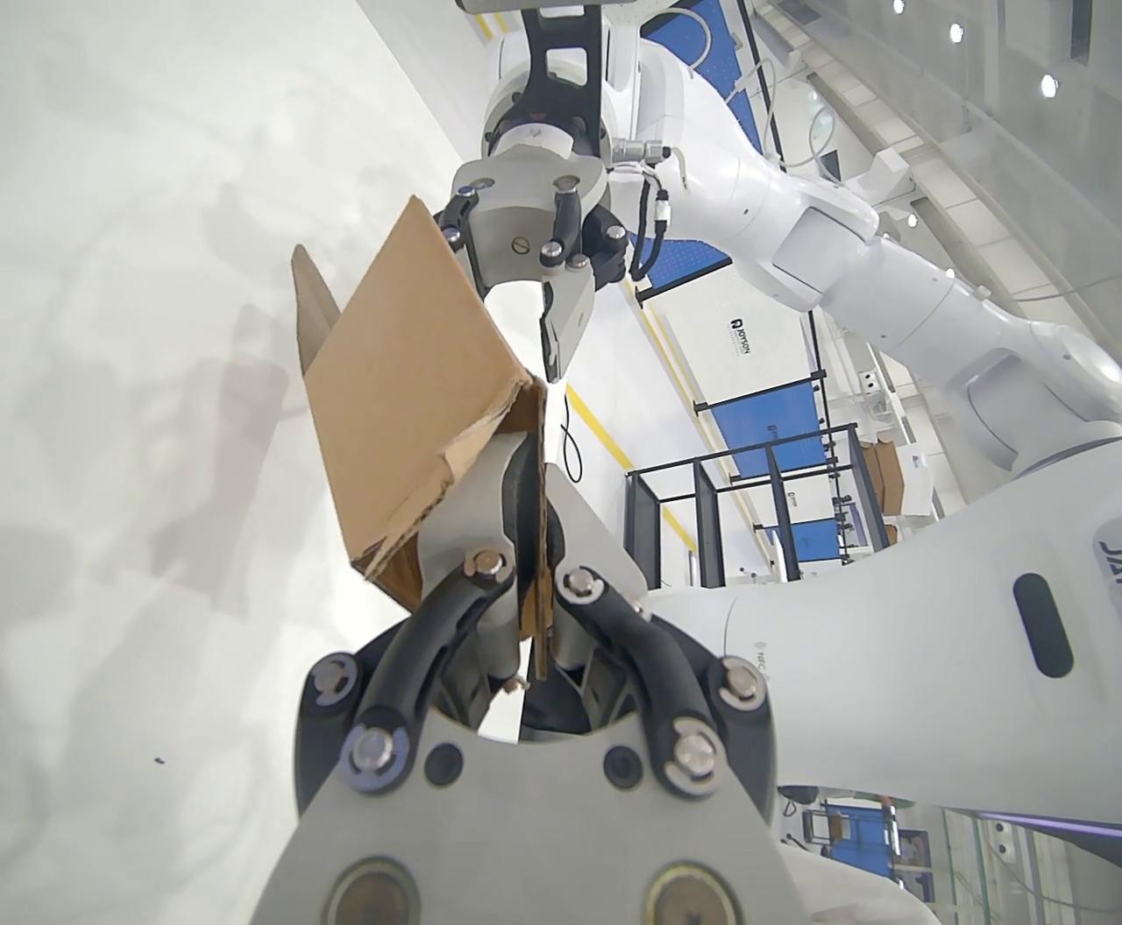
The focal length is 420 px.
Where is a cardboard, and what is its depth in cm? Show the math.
Pixel: (882, 457)
Edges: (876, 442), (899, 514)
Size in pixels = √((899 - 876)² + (514 - 442)²) = 76 px
Actual size ≈ 29.0 cm
Depth = focal length × actual size / size in pixels = 420 × 29.0 / 76 = 160.3 cm
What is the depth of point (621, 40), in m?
0.239
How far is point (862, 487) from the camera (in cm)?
161.9
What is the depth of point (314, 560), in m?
0.258
